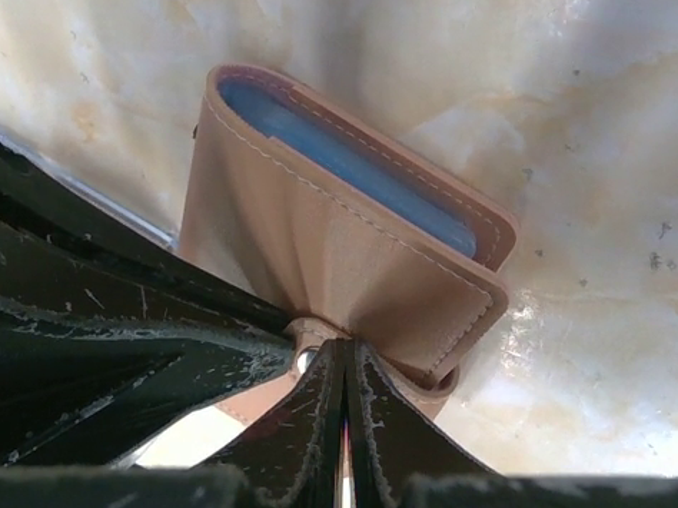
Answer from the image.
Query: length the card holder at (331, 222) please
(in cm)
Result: 7.4 cm
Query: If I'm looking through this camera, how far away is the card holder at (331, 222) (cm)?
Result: 12.8 cm
